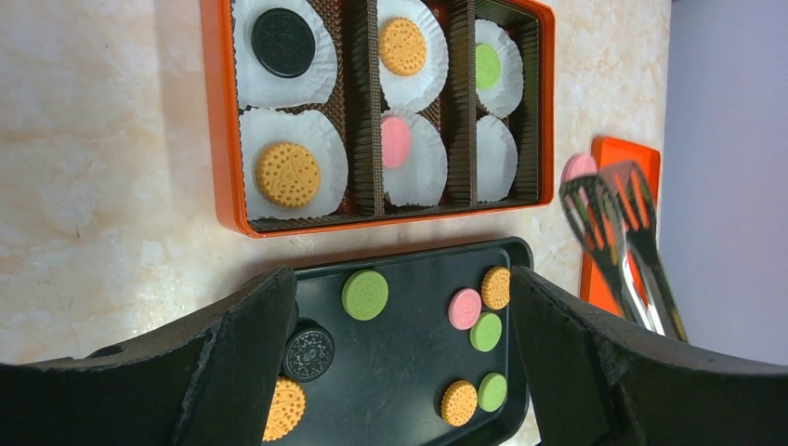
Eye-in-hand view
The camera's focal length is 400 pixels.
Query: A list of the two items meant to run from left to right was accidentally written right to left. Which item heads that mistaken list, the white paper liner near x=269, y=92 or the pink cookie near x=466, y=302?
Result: The pink cookie.
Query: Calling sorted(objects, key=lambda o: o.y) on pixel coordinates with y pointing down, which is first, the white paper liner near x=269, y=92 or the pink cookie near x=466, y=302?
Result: The white paper liner.
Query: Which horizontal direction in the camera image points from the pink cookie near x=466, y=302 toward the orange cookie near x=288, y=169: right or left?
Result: Left.
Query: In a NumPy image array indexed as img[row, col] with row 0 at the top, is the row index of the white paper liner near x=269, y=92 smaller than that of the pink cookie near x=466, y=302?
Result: Yes.
